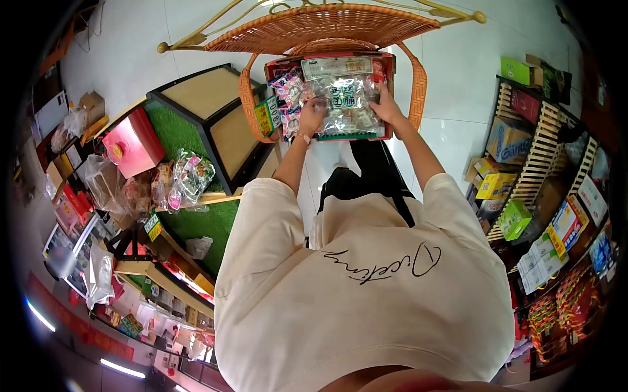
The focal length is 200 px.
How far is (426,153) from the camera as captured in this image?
373 mm

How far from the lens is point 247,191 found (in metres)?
0.347

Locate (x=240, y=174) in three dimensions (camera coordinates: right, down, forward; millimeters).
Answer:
(-345, -100, 839)

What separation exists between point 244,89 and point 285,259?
1.554 feet

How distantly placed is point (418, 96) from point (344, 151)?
0.861m

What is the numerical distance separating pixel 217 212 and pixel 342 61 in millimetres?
814

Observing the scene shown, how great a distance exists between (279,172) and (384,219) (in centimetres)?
30.4

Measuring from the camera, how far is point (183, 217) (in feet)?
2.823

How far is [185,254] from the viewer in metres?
1.037

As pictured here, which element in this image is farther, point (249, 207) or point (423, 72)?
point (423, 72)

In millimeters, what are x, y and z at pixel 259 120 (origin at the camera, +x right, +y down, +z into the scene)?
(-183, -235, 566)

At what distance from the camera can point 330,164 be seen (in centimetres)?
137.0

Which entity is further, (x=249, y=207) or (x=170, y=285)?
(x=170, y=285)

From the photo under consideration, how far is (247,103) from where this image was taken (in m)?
0.525

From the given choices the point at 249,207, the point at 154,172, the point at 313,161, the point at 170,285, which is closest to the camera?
the point at 249,207

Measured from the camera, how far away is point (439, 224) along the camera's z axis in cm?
28.2

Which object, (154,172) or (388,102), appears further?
(154,172)

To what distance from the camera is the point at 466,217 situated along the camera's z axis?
0.251m

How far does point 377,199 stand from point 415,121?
268mm

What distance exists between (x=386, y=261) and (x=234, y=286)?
0.210 meters

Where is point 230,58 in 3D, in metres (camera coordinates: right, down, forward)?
(-0.630, -0.984, 1.071)

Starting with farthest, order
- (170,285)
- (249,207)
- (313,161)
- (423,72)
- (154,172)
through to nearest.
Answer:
1. (313,161)
2. (154,172)
3. (170,285)
4. (423,72)
5. (249,207)

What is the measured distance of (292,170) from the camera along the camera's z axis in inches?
17.18
